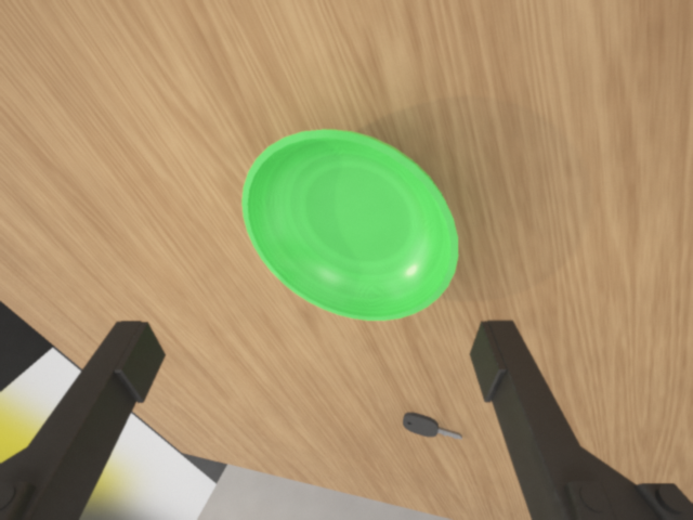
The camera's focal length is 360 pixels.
1. How far do the fingertips need to slide left or right to match up with the bowl at pixel (350, 224)?
1.1 cm to the right.
2. What about the key at pixel (426, 426), within 30 cm of the jaw tips?
Yes.
3. I need the distance between the fingertips and the spot at (74, 102).
20.1 cm.
4. Is the spot at (305, 40) within a radius of 20 cm around the gripper fingertips?
Yes.
